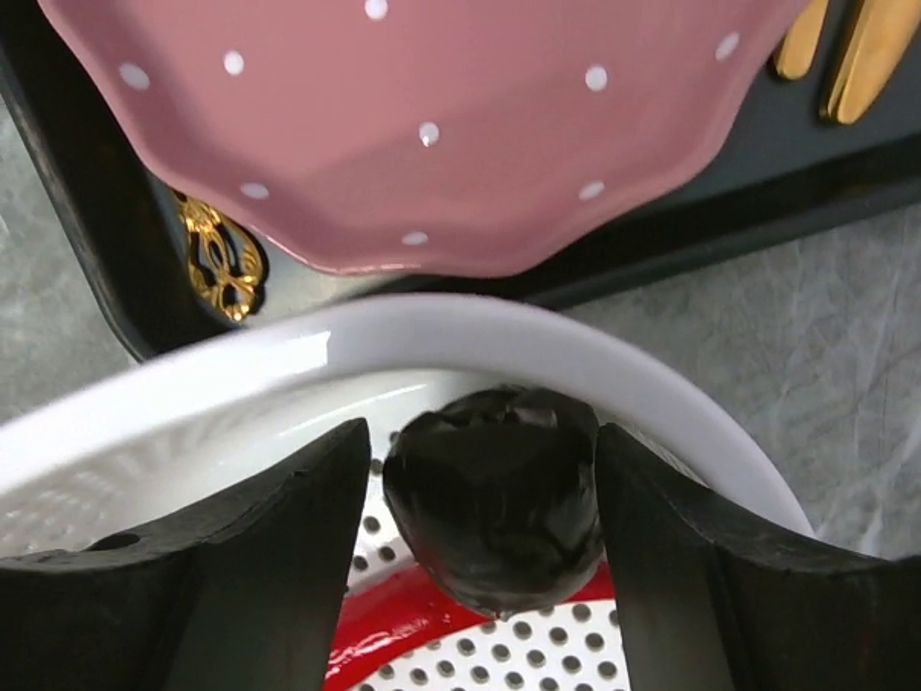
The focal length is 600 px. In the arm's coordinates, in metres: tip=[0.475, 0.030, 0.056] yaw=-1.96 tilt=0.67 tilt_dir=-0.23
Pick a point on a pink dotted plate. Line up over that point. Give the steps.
Pink dotted plate: at (442, 122)
Going straight down, the gripper lands at: (477, 437)
Error right in the image ~ -0.014 m
Error up in the image ~ 0.080 m
Image right, in the arm's axes = (cos(yaw), sin(yaw)) = (cos(-1.96), sin(-1.96)) = (-0.379, -0.925)
Image up, in the arm's axes = (-sin(yaw), cos(yaw)) = (0.925, -0.379)
Move = error right * image right + error up * image up = -0.014 * (-0.379, -0.925) + 0.080 * (0.925, -0.379) = (0.079, -0.017) m
Goal = tip + move = (0.475, 0.030) + (0.079, -0.017) = (0.554, 0.013) m
Distance to move = sqrt(0.079**2 + (-0.017)**2) = 0.081 m
Lined up to begin with (within 0.02 m)? 0.081 >= 0.02, so no
